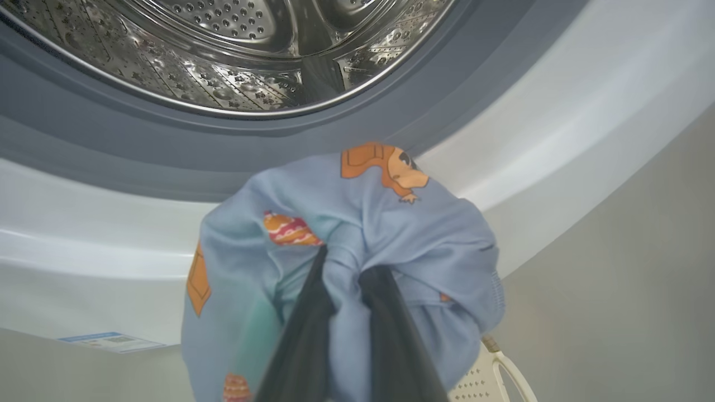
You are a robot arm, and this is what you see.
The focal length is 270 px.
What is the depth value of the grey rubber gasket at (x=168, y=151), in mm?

157

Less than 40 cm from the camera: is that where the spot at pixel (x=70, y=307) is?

yes

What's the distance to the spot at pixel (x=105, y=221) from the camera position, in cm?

14.2

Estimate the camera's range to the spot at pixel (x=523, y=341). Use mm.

388

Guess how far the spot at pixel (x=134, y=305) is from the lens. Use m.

0.202

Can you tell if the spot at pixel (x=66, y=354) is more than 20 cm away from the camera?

yes

